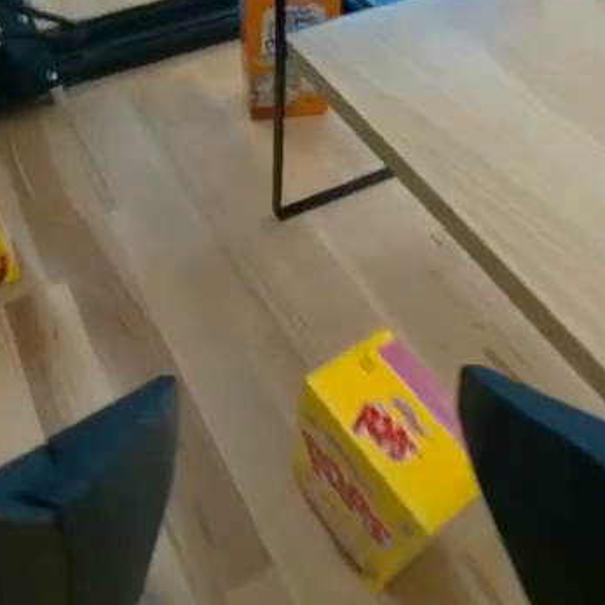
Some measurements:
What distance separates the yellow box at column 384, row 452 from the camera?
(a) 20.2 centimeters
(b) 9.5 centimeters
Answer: (a)
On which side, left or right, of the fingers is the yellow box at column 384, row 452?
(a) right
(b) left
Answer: (a)
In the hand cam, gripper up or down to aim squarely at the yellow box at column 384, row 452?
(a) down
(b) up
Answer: (a)
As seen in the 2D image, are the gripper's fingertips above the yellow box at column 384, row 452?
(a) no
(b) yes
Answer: (b)
